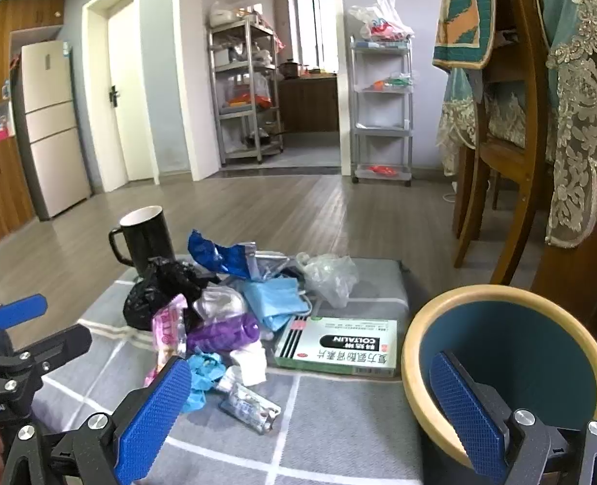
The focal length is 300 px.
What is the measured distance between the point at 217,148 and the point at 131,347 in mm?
2319

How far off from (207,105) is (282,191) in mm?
1183

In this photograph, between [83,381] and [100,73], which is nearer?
[83,381]

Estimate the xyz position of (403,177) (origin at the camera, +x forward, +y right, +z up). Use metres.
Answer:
(1.595, 0.586, 0.379)

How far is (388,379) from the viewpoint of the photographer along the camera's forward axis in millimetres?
268

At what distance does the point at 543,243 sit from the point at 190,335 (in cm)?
129.1

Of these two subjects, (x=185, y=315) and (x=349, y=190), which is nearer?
(x=185, y=315)

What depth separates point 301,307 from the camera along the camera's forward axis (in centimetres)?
35.3

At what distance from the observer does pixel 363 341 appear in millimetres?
298

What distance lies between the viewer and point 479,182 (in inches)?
28.11

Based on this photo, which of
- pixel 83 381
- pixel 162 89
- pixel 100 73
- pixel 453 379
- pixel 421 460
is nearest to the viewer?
pixel 453 379

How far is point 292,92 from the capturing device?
3361 millimetres

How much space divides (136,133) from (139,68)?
2.498 ft

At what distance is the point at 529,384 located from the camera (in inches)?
11.80

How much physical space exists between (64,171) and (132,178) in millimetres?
768

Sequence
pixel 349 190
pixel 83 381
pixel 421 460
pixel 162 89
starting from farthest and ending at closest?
pixel 162 89
pixel 349 190
pixel 83 381
pixel 421 460

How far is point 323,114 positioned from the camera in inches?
133.95

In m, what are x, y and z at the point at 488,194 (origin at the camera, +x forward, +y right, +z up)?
(1.387, 1.028, 0.288)

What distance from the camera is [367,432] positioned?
218mm

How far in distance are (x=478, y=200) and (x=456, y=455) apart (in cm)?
75.8

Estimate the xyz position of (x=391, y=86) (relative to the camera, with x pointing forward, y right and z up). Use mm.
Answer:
(1382, 475, 841)

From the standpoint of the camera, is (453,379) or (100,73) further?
(100,73)

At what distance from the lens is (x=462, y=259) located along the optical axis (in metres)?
0.82
